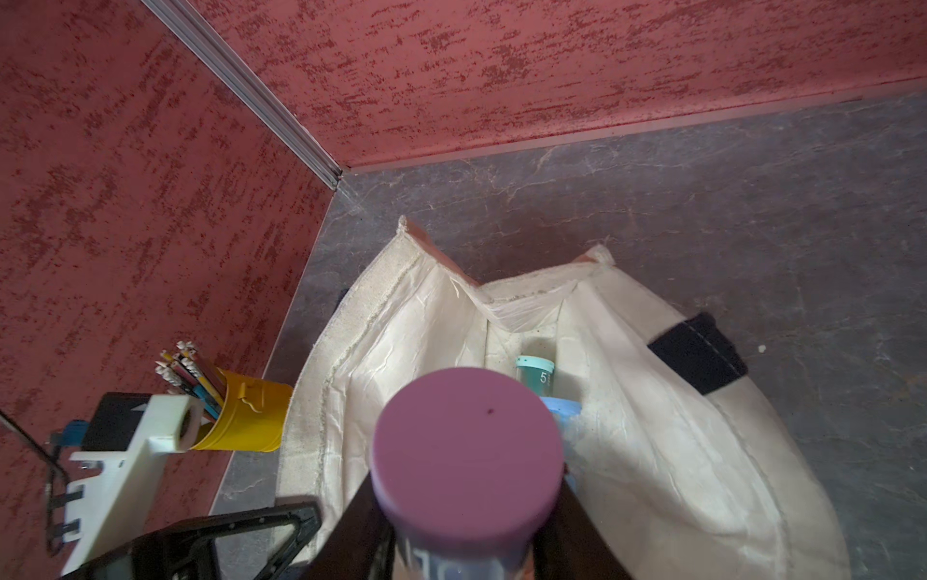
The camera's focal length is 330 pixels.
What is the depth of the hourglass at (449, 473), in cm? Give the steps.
True size ≈ 4.1 cm
Opposite edges: (370, 473), (564, 473)
Size in pixels = 564 - 370 = 194 px
Distance from the camera = focal length × true size / size in pixels = 330 × 4.1 / 194 = 7.0 cm
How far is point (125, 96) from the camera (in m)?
0.426
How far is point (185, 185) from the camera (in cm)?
49.0
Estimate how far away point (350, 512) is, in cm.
7.0
